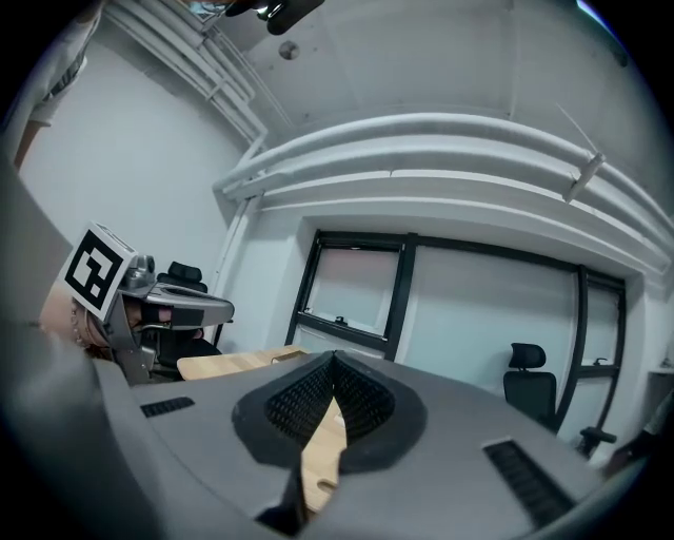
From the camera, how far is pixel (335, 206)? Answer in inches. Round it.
48 in
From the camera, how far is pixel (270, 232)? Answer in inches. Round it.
58 in
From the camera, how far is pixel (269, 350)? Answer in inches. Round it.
32 in
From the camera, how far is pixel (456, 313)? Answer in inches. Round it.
38 in
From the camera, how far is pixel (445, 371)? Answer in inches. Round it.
35 in
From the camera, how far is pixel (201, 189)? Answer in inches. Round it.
50 in
